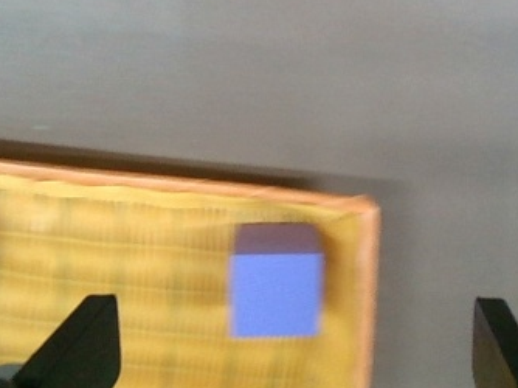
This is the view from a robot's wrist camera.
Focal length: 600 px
Looking at the gripper camera image, is the purple cube at (x=275, y=278) wider than 30 mm? Answer yes or no. yes
how far and which way, in camera directions (left/right, up/down, forward/back), is the purple cube at (x=275, y=278) from the yellow tray at (x=72, y=232)? In mm, please. right by 158 mm, down by 21 mm and back by 49 mm
